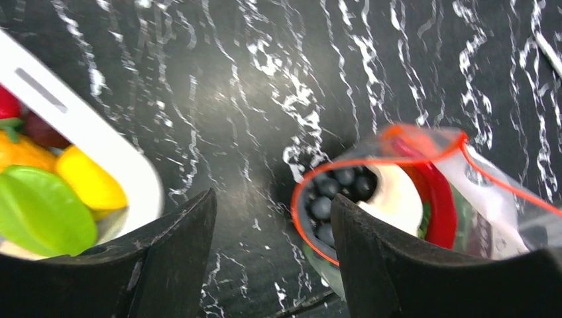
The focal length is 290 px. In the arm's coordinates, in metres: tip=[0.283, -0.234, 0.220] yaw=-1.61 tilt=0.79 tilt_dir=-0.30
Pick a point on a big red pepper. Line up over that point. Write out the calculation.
Big red pepper: pixel (14, 112)
Spot straight below the gripper: (233, 157)
Gap right in the image ≈ -0.197 m
Gap up in the image ≈ 0.050 m
Image right, in the arm's axes = (cos(yaw), sin(yaw)) = (cos(-1.61), sin(-1.61)) = (-0.039, -0.999)
Image up, in the arm's axes = (-sin(yaw), cos(yaw)) = (0.999, -0.039)
Move = gap right * image right + gap up * image up = -0.197 * (-0.039, -0.999) + 0.050 * (0.999, -0.039) = (0.058, 0.195) m
Goal = tip + move = (0.283, -0.234) + (0.058, 0.195) = (0.341, -0.039) m
Distance to move = sqrt(0.058^2 + 0.195^2) = 0.203 m
Already lined up (within 0.02 m)? 0.203 >= 0.02, so no
